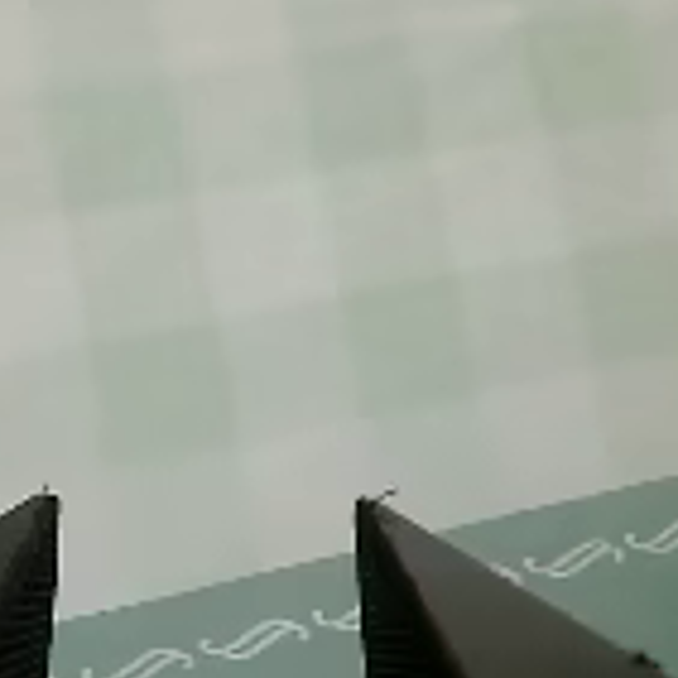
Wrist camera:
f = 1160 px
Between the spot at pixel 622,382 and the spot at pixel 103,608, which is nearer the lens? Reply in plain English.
The spot at pixel 103,608 sits closer.
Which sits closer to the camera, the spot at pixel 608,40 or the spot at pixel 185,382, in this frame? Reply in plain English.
That's the spot at pixel 185,382.
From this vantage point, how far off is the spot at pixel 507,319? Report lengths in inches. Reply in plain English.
I'd say 14.7 in.
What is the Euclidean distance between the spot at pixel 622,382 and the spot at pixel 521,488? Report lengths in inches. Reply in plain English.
Best guess: 1.9 in.
